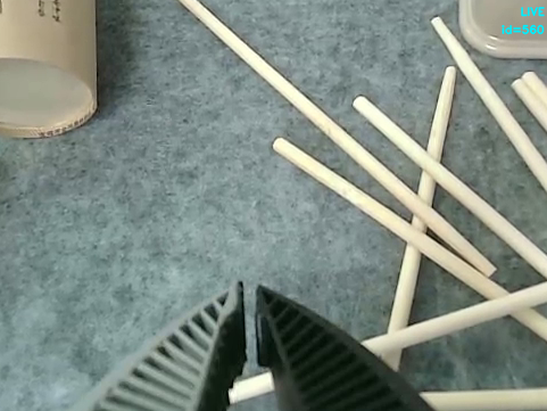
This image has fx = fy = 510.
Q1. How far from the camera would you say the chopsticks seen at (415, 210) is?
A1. 0.187 meters

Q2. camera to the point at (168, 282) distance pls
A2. 0.192 meters

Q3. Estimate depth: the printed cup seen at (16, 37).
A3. 0.178 meters

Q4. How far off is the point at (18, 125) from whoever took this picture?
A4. 0.212 meters

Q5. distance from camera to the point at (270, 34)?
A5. 0.233 meters

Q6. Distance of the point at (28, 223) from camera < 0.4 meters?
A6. Yes

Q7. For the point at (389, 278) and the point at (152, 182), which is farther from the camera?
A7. The point at (152, 182)

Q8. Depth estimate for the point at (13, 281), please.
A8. 0.200 meters

